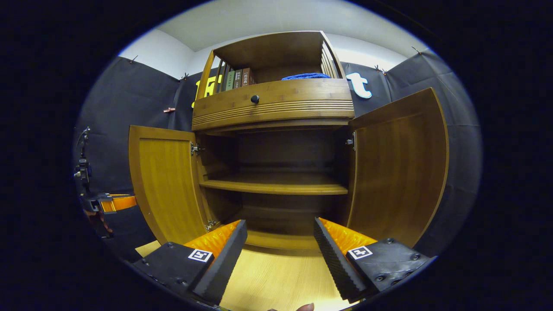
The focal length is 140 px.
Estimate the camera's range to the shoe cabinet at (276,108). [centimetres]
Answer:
38 centimetres
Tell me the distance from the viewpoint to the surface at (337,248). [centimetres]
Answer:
8 centimetres
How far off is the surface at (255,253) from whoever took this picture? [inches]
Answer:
19 inches
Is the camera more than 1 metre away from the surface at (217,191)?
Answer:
no
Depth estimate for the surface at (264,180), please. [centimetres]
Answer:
57 centimetres
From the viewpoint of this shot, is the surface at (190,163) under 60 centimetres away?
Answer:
yes
